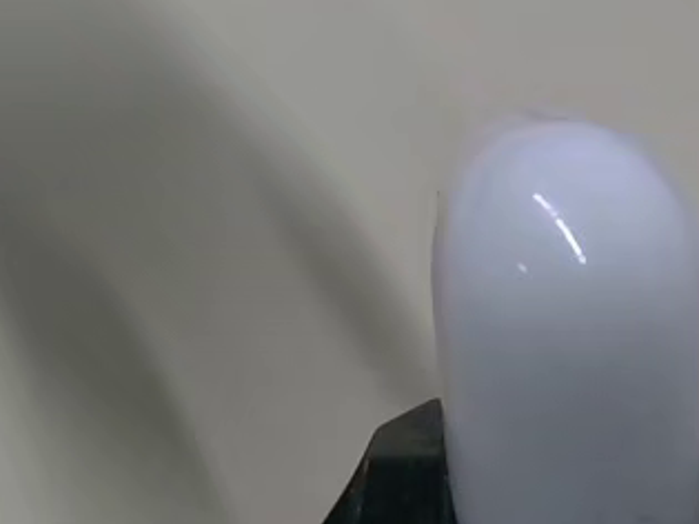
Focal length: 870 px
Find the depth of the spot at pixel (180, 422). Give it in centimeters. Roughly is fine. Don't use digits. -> Seventeen centimetres
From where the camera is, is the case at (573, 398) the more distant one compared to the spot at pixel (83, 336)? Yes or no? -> No
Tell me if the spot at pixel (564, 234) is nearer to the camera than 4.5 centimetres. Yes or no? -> No
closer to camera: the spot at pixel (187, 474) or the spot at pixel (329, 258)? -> The spot at pixel (187, 474)
